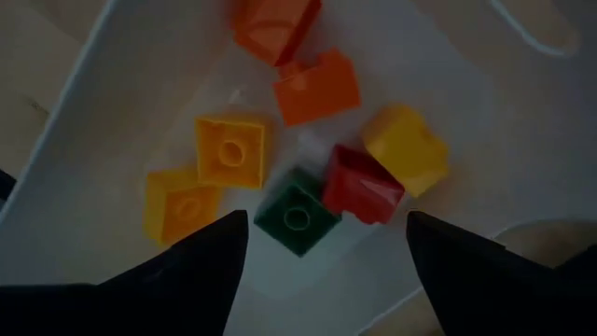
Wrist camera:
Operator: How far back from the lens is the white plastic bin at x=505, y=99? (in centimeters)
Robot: 14.3 cm
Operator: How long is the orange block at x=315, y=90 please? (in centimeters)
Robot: 3.2 cm
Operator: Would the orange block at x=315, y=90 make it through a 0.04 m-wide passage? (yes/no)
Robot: yes
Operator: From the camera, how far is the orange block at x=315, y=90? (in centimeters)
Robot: 12.4 cm
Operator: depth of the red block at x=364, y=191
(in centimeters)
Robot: 13.4 cm
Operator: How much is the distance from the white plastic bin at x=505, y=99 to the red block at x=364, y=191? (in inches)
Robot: 3.2 in
